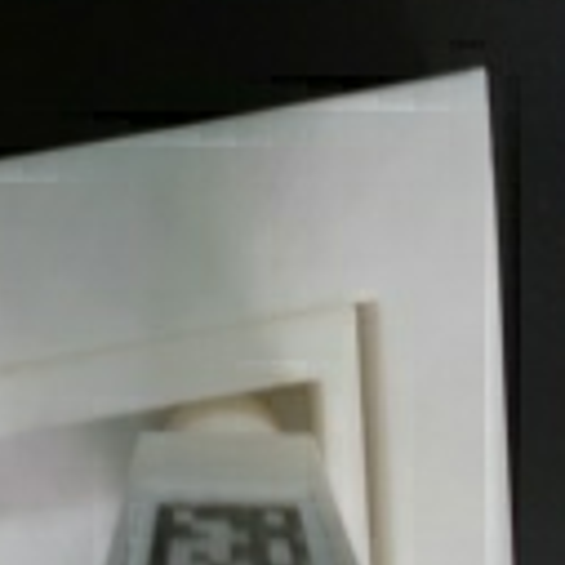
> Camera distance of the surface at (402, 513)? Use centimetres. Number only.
12.4
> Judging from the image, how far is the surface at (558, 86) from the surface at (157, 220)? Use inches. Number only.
3.4
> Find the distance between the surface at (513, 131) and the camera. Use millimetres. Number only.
152
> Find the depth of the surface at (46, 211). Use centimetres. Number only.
11.6
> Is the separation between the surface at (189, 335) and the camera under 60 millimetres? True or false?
False
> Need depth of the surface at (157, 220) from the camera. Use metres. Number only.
0.118
